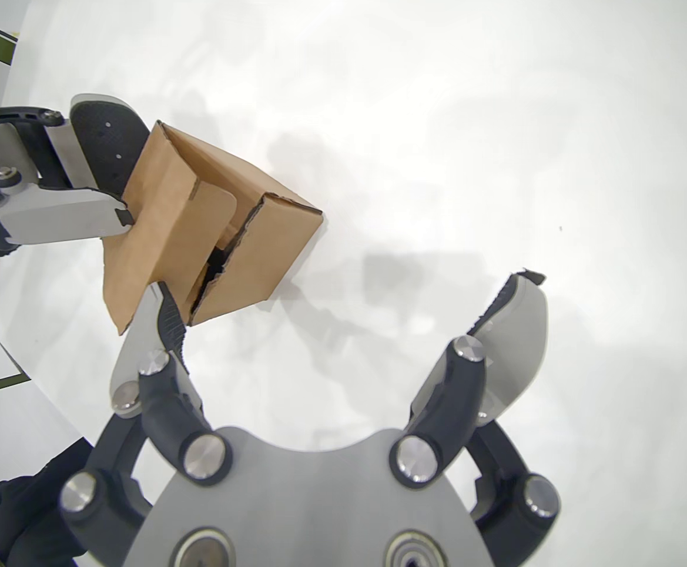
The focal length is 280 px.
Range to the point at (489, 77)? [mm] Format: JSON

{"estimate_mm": 157}

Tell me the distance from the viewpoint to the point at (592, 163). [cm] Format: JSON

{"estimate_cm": 15}

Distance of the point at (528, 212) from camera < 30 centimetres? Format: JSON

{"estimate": true}

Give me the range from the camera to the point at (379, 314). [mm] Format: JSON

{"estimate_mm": 195}

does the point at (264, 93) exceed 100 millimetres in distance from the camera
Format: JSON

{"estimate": true}

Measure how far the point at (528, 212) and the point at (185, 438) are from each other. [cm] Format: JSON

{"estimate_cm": 19}

